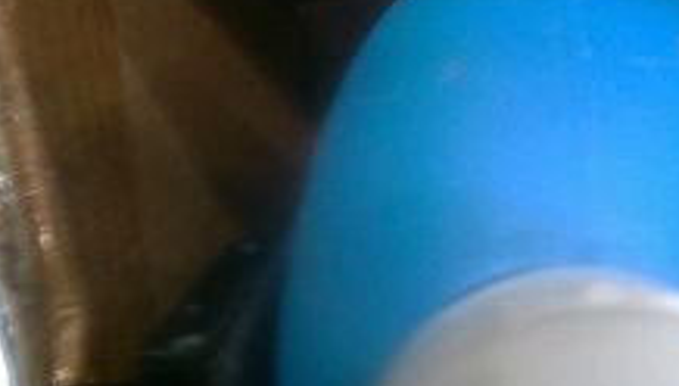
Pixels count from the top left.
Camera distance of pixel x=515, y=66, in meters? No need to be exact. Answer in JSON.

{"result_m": 0.08}

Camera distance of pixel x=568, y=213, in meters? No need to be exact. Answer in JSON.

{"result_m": 0.07}

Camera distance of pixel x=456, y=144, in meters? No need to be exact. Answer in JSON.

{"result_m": 0.07}

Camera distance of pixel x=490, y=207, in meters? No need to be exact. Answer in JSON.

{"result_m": 0.07}

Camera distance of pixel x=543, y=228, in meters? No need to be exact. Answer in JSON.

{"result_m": 0.07}

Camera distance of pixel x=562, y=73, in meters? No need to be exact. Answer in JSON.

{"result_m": 0.08}

